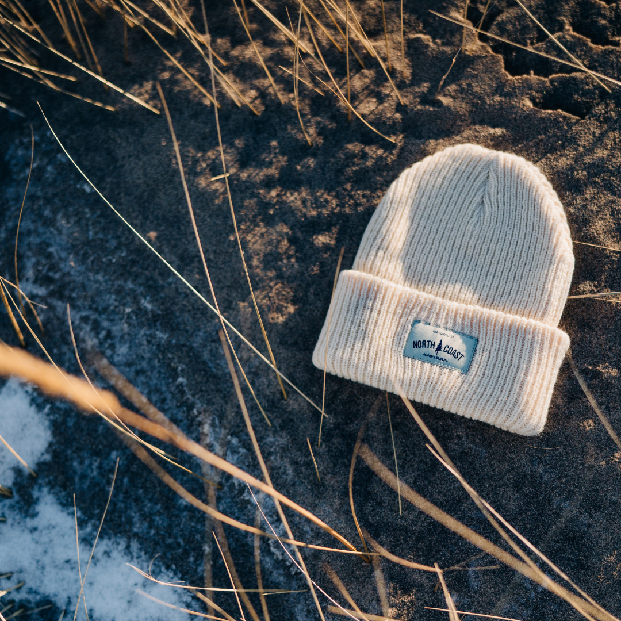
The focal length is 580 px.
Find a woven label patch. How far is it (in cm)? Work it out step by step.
Position in the image: (440, 347)
Opposite edges: (407, 337), (473, 355)
Apparent size = √((473 - 407)² + (355 - 337)²) = 68 px
Physical size ≈ 6.0 cm
Depth = focal length · physical size / apparent size = 580 · 6.0 / 68 = 51.2 cm
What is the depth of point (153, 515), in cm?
54.3
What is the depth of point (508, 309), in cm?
52.0
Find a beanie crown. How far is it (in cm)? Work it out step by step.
Position in the image: (459, 291)
Opposite edges: (432, 405), (491, 152)
Apparent size = √((491 - 432)² + (405 - 152)²) = 260 px
Physical size ≈ 23.4 cm
Depth = focal length · physical size / apparent size = 580 · 23.4 / 260 = 52.2 cm
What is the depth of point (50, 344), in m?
0.568
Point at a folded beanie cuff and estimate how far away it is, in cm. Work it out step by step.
Position in the image: (468, 394)
Opposite edges: (327, 318), (552, 385)
Apparent size = √((552 - 327)² + (385 - 318)²) = 235 px
Physical size ≈ 20.8 cm
Depth = focal length · physical size / apparent size = 580 · 20.8 / 235 = 51.3 cm
